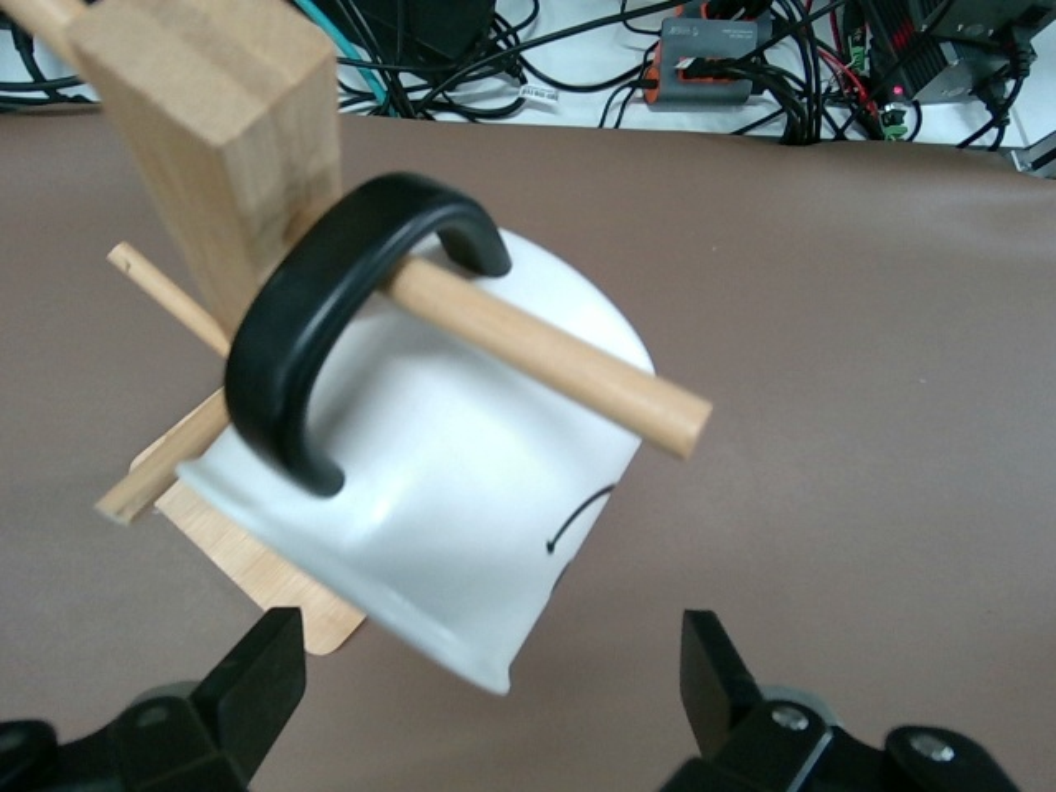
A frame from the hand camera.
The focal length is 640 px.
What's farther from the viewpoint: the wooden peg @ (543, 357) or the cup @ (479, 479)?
The cup is the more distant one.
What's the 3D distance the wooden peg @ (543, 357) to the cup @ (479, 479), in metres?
They're about 0.038 m apart.
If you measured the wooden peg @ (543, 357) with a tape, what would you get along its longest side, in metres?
Around 0.056 m, longest side.
